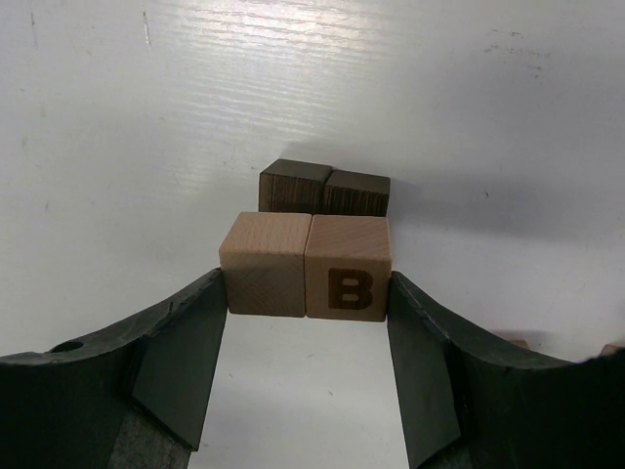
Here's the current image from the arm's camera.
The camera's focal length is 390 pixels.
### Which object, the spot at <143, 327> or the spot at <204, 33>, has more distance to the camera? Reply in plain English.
In this photo, of the spot at <143, 327> and the spot at <204, 33>, the more distant one is the spot at <204, 33>.

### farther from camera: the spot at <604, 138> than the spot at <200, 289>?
yep

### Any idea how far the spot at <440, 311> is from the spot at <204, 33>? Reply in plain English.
Straight-line distance, the spot at <440, 311> to the spot at <204, 33>: 16.6cm.

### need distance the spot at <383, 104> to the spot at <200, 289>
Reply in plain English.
The spot at <383, 104> and the spot at <200, 289> sit about 12.0cm from each other.

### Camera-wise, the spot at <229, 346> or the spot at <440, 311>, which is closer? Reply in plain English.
Comparing the spot at <229, 346> with the spot at <440, 311>, the nearer to the camera is the spot at <440, 311>.

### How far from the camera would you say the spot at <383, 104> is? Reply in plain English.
Along the camera's viewing axis, the spot at <383, 104> is 18.1cm out.

